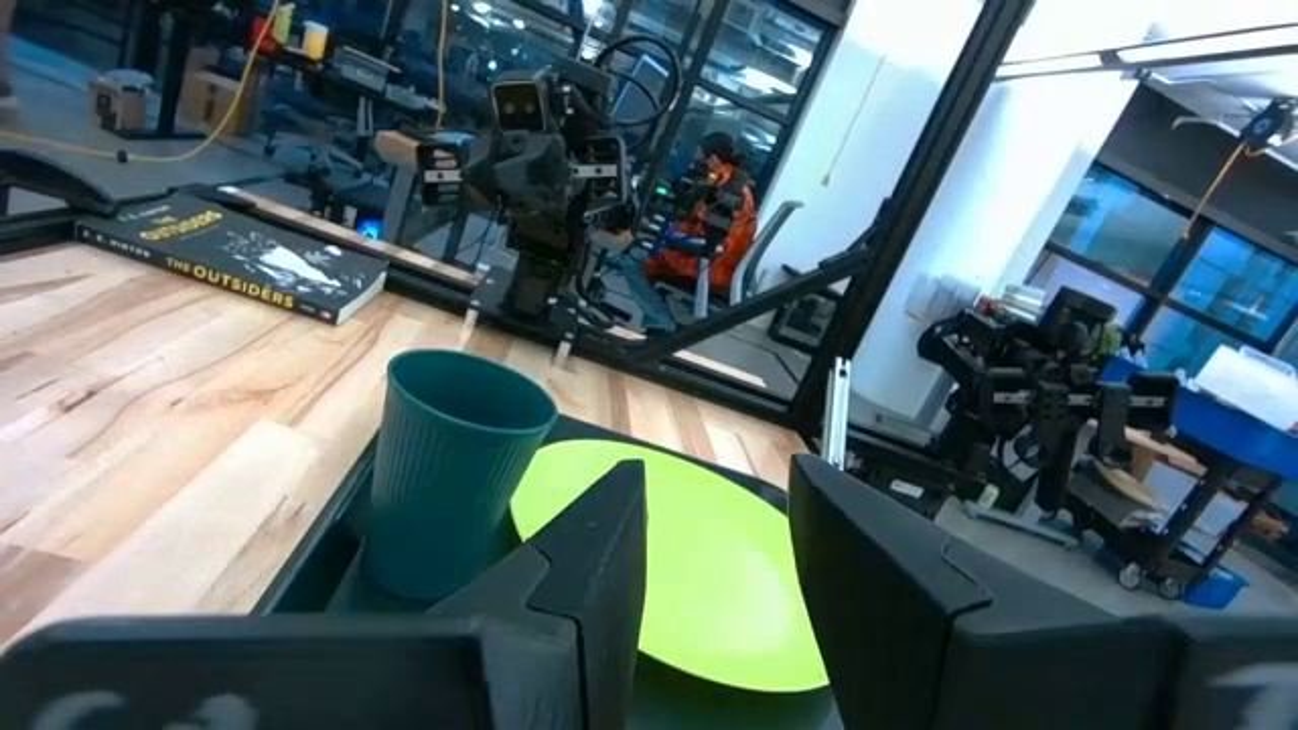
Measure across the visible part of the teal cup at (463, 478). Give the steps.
True span ≈ 6.4 cm
Endpoints: (376, 466), (517, 486)
Span in the image = √((517 - 376)² + (486 - 466)²) = 142 px
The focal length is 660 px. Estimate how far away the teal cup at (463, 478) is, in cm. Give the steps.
Depth = focal length · true span / span in the image = 660 · 6.4 / 142 = 29.7 cm
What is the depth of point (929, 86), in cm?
454.7
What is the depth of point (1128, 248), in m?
4.45
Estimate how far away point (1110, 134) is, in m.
4.38
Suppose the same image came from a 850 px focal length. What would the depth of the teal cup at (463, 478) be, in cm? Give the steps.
Depth = focal length · true span / span in the image = 850 · 6.4 / 142 = 38.3 cm
